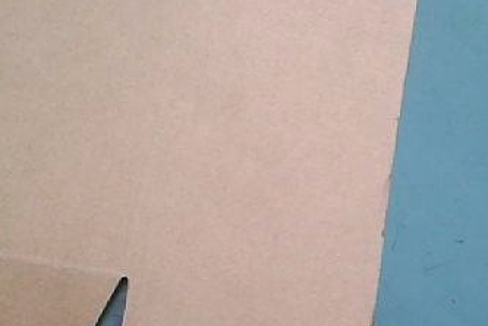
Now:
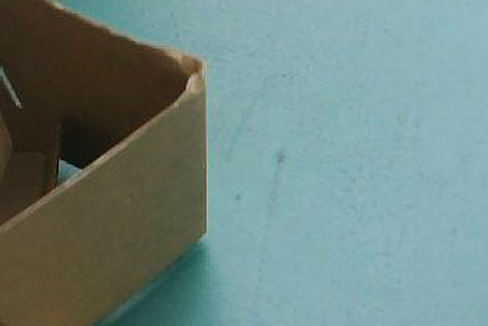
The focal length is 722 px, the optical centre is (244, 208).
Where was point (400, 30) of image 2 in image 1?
out of view
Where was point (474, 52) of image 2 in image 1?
out of view
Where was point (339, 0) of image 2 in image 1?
out of view
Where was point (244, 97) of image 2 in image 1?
out of view
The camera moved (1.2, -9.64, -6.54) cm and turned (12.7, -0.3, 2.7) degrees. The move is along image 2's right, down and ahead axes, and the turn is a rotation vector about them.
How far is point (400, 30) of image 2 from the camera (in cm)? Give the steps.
Same point in image 1: out of view, so can't triangulate
Depth by eye: about 48.3 cm
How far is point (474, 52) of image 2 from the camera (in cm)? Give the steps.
Same point in image 1: out of view, so can't triangulate
Depth by eye: about 47.9 cm
